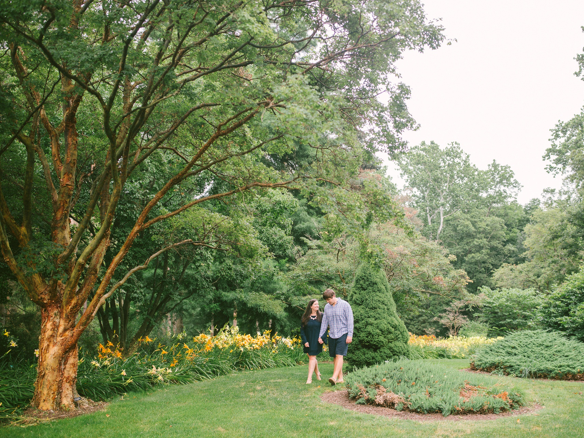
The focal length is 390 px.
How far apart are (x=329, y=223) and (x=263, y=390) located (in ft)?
10.2

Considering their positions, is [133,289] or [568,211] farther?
[568,211]

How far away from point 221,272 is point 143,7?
24.7ft

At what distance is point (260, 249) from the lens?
891cm

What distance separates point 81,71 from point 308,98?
3.04m

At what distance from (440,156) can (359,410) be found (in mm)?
33781

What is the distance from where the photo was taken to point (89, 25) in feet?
21.2

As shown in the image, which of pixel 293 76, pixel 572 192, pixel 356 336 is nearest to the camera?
pixel 293 76

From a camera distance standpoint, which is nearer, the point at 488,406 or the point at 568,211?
the point at 488,406

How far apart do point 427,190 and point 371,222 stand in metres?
31.2

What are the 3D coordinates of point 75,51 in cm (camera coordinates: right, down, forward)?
(-256, -198, 473)

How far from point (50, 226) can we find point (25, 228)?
270cm

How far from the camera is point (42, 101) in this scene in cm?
561

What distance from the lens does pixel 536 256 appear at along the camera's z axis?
21.7m

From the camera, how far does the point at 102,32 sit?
722 cm

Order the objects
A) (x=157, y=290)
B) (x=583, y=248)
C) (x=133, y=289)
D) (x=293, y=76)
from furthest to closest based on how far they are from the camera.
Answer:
(x=583, y=248)
(x=157, y=290)
(x=133, y=289)
(x=293, y=76)

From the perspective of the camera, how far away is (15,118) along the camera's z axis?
17.9 feet

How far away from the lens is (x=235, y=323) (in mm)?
13711

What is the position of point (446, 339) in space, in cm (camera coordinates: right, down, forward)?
(597, 464, 1485)

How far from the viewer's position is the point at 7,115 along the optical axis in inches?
207

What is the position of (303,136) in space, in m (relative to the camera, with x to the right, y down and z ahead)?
(0.14, -0.98, 4.65)

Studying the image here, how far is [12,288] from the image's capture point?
995 cm

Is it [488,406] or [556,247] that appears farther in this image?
[556,247]
